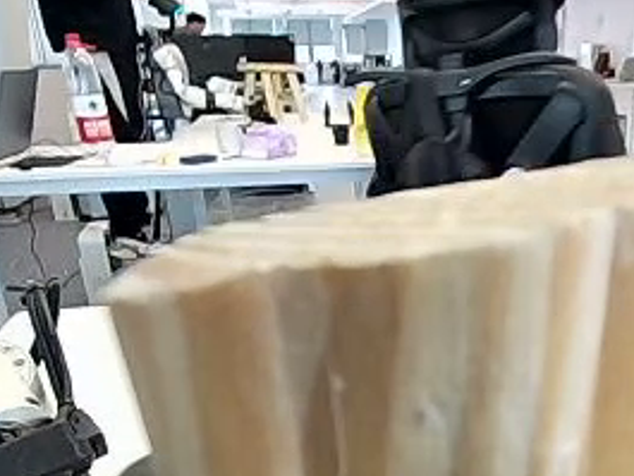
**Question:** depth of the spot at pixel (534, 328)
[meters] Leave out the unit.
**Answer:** 0.053

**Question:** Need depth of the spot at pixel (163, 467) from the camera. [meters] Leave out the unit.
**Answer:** 0.061

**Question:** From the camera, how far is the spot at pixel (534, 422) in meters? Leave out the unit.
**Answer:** 0.054

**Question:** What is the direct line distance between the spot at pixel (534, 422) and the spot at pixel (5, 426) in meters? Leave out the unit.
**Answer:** 0.344

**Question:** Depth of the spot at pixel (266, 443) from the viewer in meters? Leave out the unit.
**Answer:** 0.057

